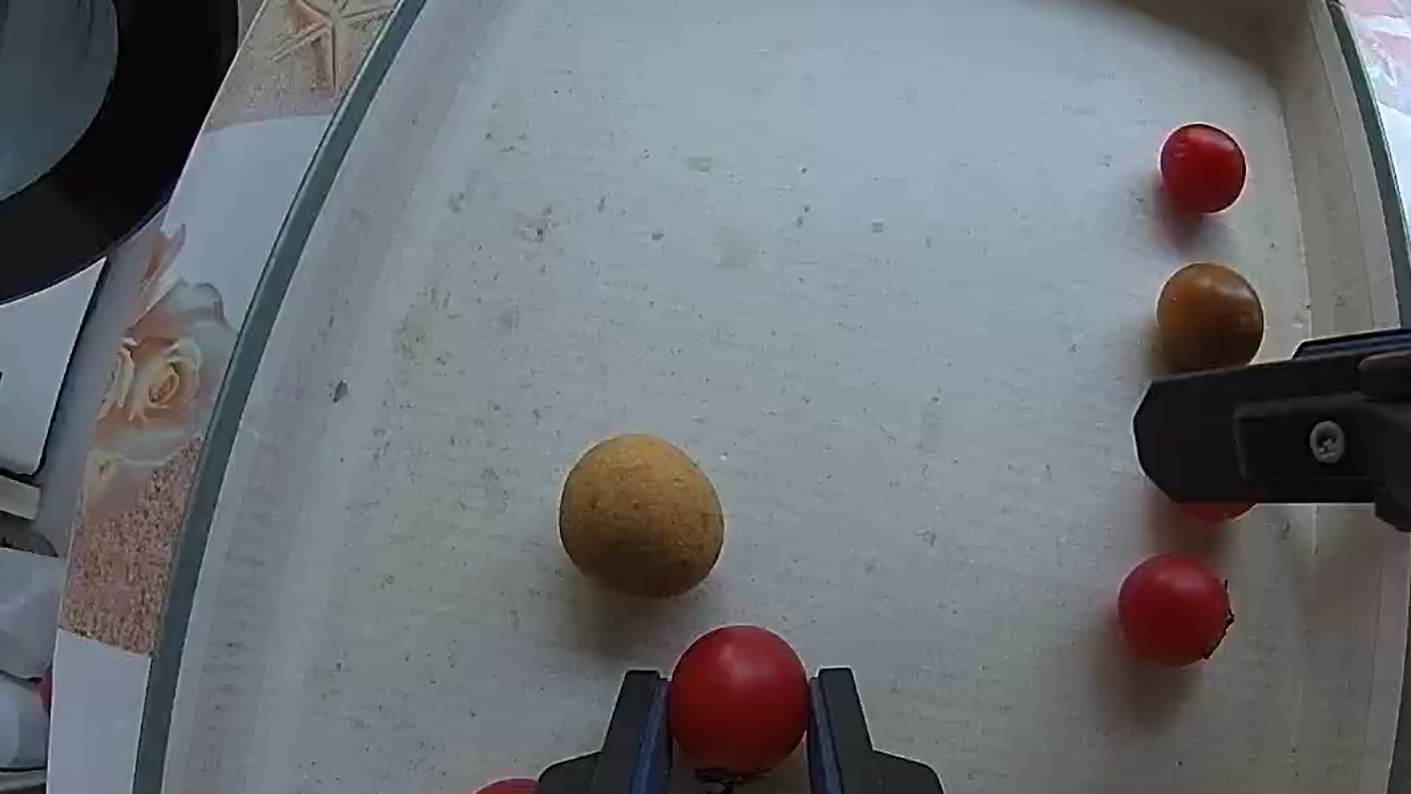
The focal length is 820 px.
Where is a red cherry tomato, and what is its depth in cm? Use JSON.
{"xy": [738, 696], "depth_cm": 11.4}
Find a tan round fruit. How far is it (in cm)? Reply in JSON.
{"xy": [639, 514], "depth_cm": 11.8}
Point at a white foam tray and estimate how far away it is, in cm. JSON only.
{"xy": [869, 15], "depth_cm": 16.8}
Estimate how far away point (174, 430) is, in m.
0.146
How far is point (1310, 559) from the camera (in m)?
0.144
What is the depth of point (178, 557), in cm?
10.6
